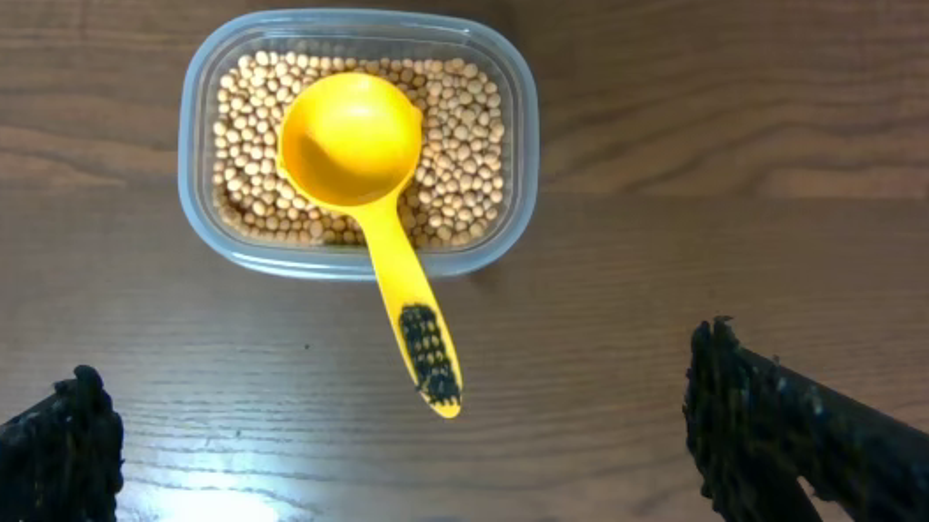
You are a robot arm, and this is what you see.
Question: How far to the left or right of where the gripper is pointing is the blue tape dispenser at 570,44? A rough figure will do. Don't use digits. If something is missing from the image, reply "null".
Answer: null

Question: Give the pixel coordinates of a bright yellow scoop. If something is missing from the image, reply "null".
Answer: 349,143

